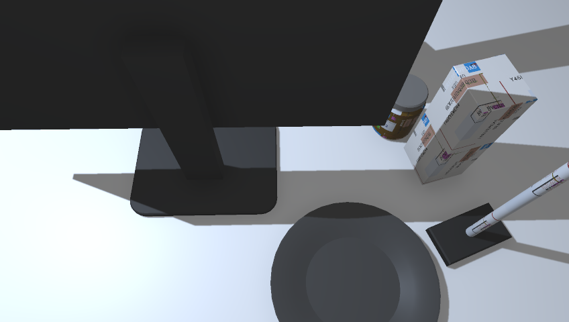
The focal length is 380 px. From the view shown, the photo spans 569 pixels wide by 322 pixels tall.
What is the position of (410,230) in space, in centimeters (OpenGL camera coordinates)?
(17.8, -9.8, -53.5)

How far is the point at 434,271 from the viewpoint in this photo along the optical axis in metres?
0.510

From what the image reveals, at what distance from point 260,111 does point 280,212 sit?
17.3 centimetres

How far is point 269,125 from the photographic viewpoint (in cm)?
49.5

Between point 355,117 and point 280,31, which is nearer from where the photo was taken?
point 280,31

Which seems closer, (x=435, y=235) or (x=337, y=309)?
(x=337, y=309)

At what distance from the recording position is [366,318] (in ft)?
1.633

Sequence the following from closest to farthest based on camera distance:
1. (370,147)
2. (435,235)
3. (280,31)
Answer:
(280,31) → (435,235) → (370,147)

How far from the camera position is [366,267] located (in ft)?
1.732

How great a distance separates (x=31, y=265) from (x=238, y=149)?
0.333 m

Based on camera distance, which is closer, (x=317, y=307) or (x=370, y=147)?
(x=317, y=307)

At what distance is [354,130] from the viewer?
24.93 inches

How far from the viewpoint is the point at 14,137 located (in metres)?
0.619

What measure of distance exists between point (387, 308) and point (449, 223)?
153mm

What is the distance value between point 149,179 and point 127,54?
277mm

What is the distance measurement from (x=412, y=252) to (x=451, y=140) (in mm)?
164

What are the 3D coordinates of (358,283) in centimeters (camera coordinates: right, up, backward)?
(10.2, -16.8, -51.8)

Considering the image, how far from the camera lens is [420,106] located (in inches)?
21.54

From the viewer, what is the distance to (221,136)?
24.15 inches

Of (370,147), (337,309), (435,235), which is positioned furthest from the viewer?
(370,147)

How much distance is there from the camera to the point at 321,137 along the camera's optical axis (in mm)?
627

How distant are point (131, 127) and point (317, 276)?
31.9cm

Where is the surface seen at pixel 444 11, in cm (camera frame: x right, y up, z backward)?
(32.2, 30.2, -76.2)
